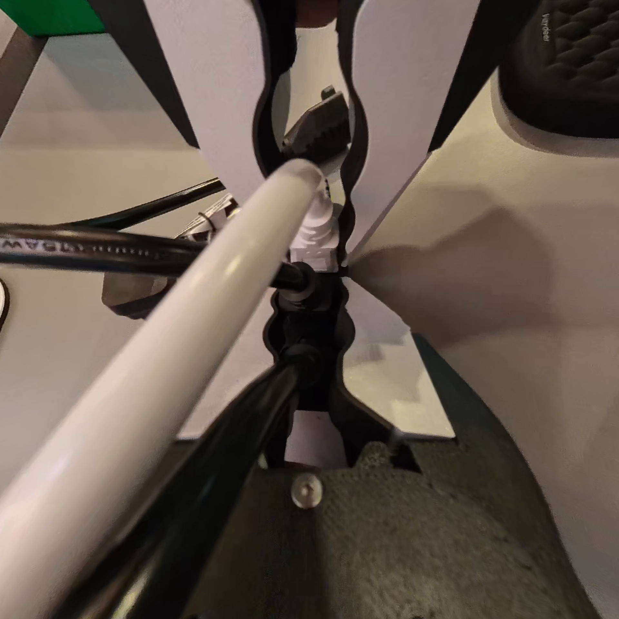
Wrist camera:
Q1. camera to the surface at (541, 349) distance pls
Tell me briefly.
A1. The surface at (541, 349) appears at a camera distance of 0.145 m.

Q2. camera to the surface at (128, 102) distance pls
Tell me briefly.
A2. The surface at (128, 102) appears at a camera distance of 0.229 m.

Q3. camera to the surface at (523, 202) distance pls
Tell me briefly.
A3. The surface at (523, 202) appears at a camera distance of 0.166 m.

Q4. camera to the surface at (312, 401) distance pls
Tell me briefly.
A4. The surface at (312, 401) appears at a camera distance of 0.123 m.

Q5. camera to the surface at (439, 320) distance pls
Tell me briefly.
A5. The surface at (439, 320) appears at a camera distance of 0.155 m.

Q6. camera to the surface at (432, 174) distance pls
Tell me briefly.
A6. The surface at (432, 174) appears at a camera distance of 0.178 m.

